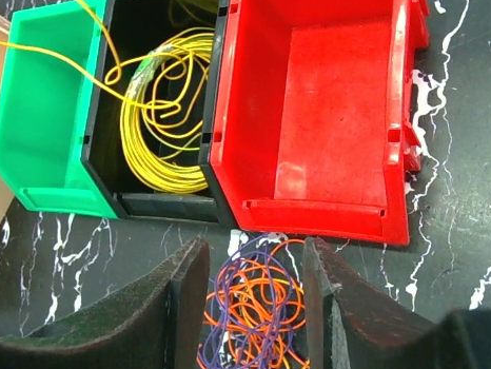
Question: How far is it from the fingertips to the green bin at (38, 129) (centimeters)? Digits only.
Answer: 36.5

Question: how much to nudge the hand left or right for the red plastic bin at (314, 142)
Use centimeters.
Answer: right 3.9

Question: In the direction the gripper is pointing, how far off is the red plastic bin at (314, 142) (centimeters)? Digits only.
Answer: 17.1

